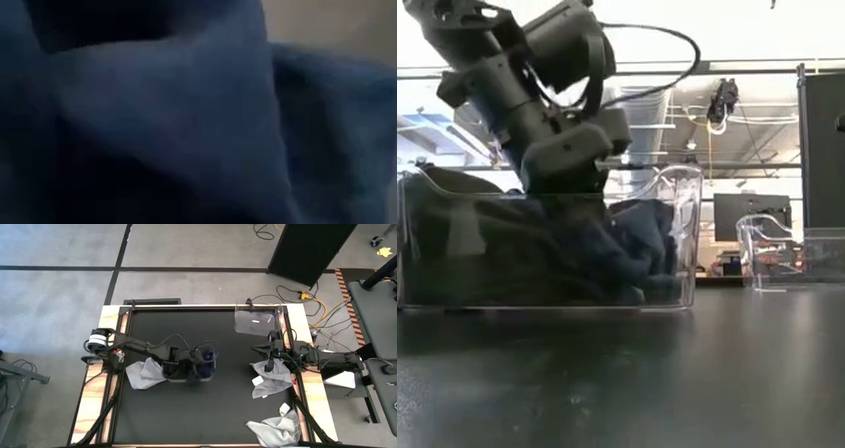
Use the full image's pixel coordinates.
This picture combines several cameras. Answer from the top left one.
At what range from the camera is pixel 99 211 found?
0.099m

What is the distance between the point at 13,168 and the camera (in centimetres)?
8.7

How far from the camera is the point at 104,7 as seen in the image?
4.44 inches

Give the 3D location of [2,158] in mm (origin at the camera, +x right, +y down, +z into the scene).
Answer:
(-42, 10, 85)

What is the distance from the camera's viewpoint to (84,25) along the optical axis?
0.115m

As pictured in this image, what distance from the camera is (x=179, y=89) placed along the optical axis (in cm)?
9.1

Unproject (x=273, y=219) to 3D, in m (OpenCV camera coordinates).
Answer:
(0.016, 0.023, 0.096)

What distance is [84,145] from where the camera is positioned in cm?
9.6

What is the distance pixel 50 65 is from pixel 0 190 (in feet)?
0.101

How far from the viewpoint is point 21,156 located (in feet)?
0.291

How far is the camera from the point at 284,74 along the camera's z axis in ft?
0.380

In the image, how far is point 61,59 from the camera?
9.6 centimetres

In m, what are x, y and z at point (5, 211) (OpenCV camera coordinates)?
(-0.040, 0.020, 0.082)

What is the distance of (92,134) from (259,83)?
0.124 feet
